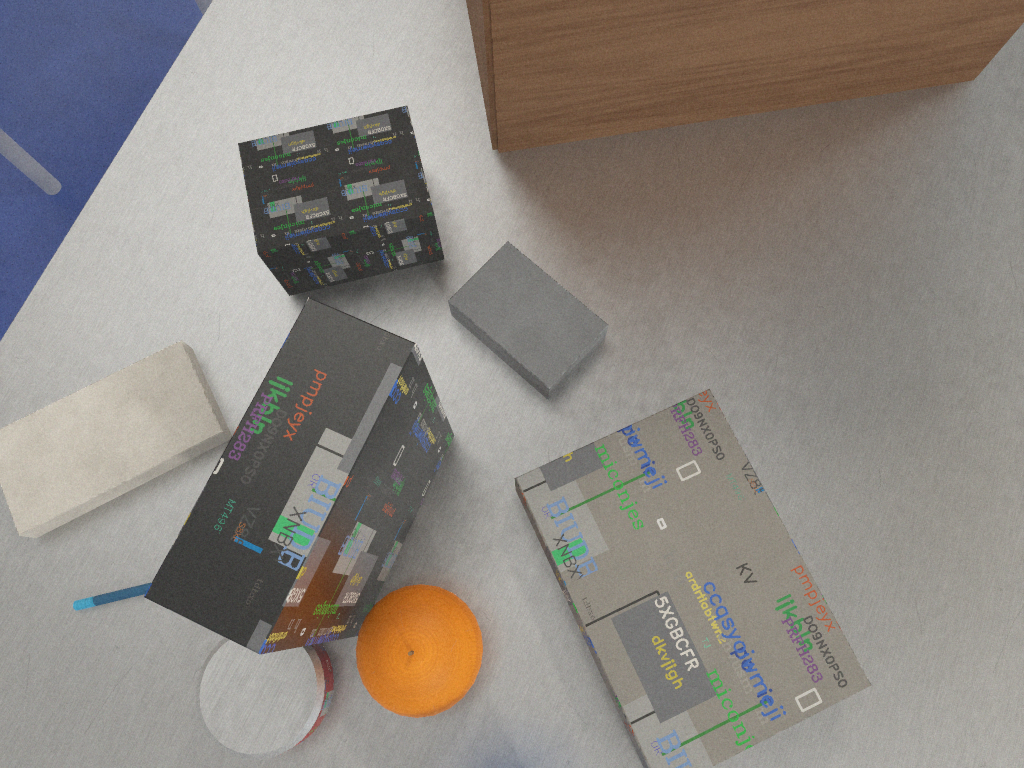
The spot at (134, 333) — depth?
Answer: 62.5cm
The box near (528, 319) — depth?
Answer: 58.9cm
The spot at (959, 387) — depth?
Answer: 60.4cm
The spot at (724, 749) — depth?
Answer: 48.6cm
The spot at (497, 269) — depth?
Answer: 60.0cm
